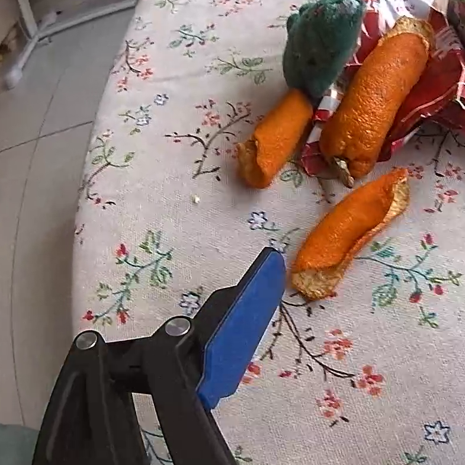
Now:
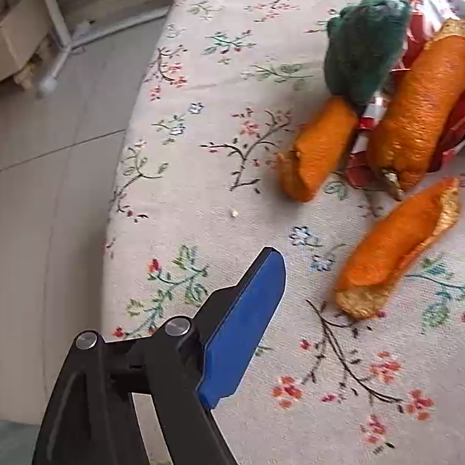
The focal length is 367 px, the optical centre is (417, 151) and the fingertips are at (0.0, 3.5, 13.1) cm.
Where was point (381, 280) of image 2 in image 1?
[334, 263]
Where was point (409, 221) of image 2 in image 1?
[361, 208]
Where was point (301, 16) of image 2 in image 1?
[263, 12]
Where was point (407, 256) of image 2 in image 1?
[359, 240]
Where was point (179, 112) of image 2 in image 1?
[145, 103]
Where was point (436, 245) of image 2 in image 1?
[385, 230]
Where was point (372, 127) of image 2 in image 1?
[326, 118]
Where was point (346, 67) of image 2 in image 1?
[303, 62]
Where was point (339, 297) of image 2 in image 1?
[294, 277]
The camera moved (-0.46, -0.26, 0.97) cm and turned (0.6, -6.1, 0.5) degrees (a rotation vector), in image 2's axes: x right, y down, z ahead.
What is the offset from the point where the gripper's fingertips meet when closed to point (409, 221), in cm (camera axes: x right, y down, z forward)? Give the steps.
Match in image 1: (361, 208)
Lens distortion: small
With the camera's turn undone = (361, 208) rotated by (-0.6, 6.1, -0.5) degrees = (401, 212)
Shift in y = 212 - 221 = -9 px, too small to triangulate
Depth by eye ≈ 13.2 cm
Right of the camera = (x - centre x) × depth / focal length = (409 - 417) × 13.2 / 367 = -0.3 cm
Down from the camera = (y - centre y) × depth / focal length = (221 - 151) × 13.2 / 367 = 2.5 cm
Offset = (right, down, depth) - fingertips = (-0.3, 2.5, 13.2) - (0.0, 3.5, 13.1) = (-0.3, -1.0, 0.1) cm
Would the fingertips close on that exact spot? yes
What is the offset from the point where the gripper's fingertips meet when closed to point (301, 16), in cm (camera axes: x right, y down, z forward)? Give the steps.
Match in image 1: (263, 12)
Lens distortion: too large to triangulate
Depth by eye ≈ 24.8 cm
Right of the camera ≈ -8.6 cm
Down from the camera ≈ -10.0 cm
Offset = (right, down, depth) - fingertips = (-8.6, -10.0, 24.8) - (0.0, 3.5, 13.1) = (-8.6, -13.5, 11.7) cm
Would the fingertips close on that exact spot? no
